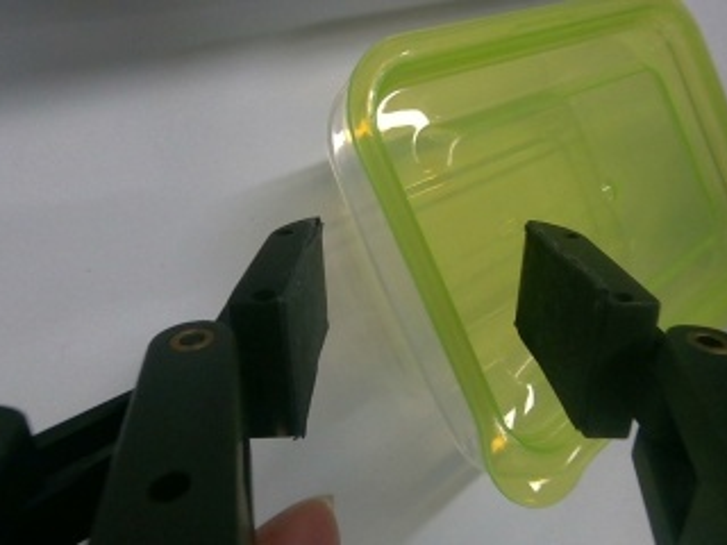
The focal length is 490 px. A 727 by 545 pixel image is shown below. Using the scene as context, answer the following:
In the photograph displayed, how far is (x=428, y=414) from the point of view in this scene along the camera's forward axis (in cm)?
15.9

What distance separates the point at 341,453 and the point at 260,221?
0.072 m

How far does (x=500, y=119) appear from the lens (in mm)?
173

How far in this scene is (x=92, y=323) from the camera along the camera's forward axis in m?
0.123

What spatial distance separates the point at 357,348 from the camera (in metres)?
0.152

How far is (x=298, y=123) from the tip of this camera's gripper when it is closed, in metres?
0.071

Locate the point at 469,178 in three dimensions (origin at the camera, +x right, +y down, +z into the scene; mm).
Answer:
(37, -33, 168)

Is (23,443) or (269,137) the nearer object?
(23,443)

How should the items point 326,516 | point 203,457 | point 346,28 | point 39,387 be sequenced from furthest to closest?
point 346,28 → point 326,516 → point 39,387 → point 203,457

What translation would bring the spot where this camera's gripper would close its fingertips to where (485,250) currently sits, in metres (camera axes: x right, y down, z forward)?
(0.032, -0.003, 0.063)

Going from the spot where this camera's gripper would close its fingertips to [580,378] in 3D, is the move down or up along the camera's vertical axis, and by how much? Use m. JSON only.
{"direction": "down", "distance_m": 0.022}

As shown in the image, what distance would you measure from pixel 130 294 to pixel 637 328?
0.114m

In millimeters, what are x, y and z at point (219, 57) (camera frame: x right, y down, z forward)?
(-42, -63, 147)

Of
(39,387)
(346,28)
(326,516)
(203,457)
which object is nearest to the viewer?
(203,457)

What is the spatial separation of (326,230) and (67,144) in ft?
0.232

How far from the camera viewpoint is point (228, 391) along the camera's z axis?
0.210 ft

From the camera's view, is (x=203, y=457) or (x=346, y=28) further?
(x=346, y=28)

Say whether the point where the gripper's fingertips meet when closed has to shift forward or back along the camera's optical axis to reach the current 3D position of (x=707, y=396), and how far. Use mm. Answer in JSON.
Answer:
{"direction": "back", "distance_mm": 48}

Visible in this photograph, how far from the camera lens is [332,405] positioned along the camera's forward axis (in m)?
0.146

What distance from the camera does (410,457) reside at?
15.4cm

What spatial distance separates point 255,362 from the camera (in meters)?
0.078

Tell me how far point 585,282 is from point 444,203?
0.088m

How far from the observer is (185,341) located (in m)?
0.076

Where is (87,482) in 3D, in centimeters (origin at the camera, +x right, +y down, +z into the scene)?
(-3.5, 2.7, 6.5)

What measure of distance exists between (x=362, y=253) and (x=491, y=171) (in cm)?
5.7

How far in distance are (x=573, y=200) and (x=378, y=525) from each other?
0.138 m

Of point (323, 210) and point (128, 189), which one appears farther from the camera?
point (323, 210)
